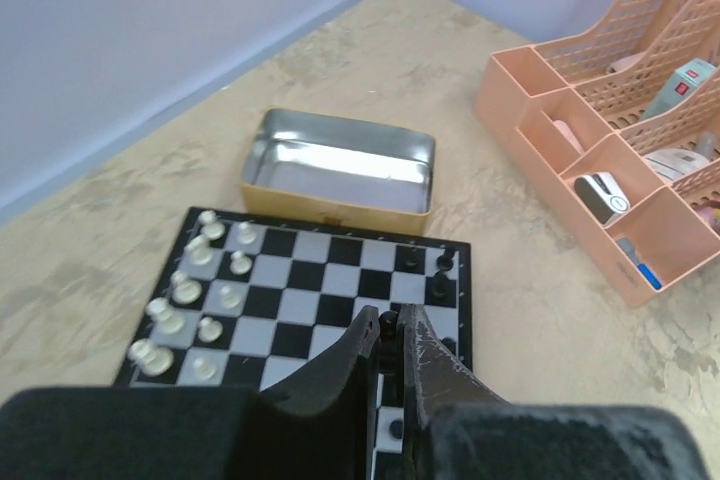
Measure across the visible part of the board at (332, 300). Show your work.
True size ≈ 28.3 cm
Opposite edges: (151, 296), (470, 304)
Size in pixels = sqrt((470 - 151)^2 + (304 - 296)^2) = 319 px
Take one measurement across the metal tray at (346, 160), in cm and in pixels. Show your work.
True size ≈ 19.9 cm
Opposite edges: (253, 145), (432, 175)
Size in pixels = sqrt((432 - 253)^2 + (175 - 145)^2) = 181 px
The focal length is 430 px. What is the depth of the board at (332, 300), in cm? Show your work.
Distance from the camera = focal length * true size / size in pixels = 430 * 28.3 / 319 = 38.1 cm
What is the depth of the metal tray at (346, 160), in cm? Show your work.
Distance from the camera = focal length * true size / size in pixels = 430 * 19.9 / 181 = 47.3 cm
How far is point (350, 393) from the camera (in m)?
0.07
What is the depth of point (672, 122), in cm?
53.4
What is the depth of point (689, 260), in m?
0.44
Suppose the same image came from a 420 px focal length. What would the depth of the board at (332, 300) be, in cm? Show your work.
Distance from the camera = focal length * true size / size in pixels = 420 * 28.3 / 319 = 37.3 cm
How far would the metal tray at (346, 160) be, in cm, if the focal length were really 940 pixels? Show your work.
Distance from the camera = focal length * true size / size in pixels = 940 * 19.9 / 181 = 103.3 cm
